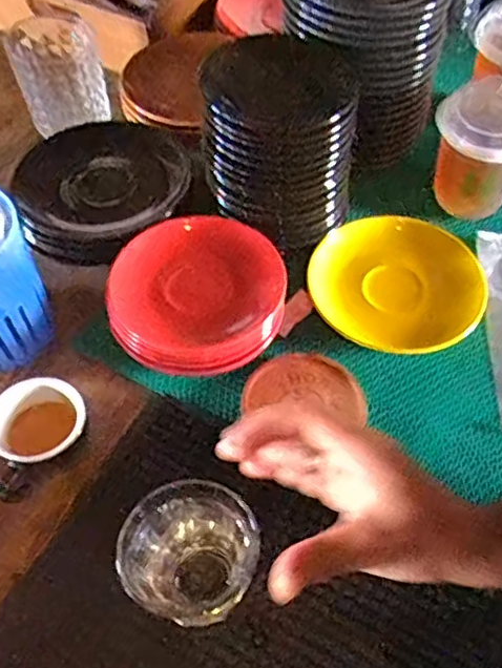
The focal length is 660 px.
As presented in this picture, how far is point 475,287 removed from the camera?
1.881ft

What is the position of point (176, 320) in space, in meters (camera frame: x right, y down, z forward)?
(-0.056, -0.009, 0.513)

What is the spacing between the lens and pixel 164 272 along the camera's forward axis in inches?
20.35

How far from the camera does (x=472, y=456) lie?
19.20 inches

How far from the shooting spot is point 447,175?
0.60 metres

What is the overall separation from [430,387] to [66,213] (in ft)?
1.11

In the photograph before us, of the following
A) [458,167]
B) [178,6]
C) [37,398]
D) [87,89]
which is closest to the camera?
[37,398]

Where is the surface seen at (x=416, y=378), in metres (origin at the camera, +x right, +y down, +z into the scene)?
(0.135, 0.037, 0.524)

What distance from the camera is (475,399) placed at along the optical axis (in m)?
0.52

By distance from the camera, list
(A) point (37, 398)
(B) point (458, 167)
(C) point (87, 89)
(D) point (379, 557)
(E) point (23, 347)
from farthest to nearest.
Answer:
(C) point (87, 89) > (B) point (458, 167) > (E) point (23, 347) > (A) point (37, 398) > (D) point (379, 557)

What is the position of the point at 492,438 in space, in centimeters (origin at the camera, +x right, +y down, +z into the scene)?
(19.0, 8.3, 49.8)

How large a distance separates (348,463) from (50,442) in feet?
0.70

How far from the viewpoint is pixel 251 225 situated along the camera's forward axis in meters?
0.58

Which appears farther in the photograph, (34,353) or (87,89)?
(87,89)

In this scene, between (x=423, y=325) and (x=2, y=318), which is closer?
(x=2, y=318)

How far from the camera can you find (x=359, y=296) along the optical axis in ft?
1.85

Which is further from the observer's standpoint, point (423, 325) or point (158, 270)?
point (423, 325)

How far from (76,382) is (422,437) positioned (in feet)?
0.92

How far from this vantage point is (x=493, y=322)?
561mm

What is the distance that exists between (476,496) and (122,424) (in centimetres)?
27.3

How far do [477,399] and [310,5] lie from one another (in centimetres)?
35.7

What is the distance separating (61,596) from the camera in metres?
0.47

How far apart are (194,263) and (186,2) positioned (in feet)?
1.60
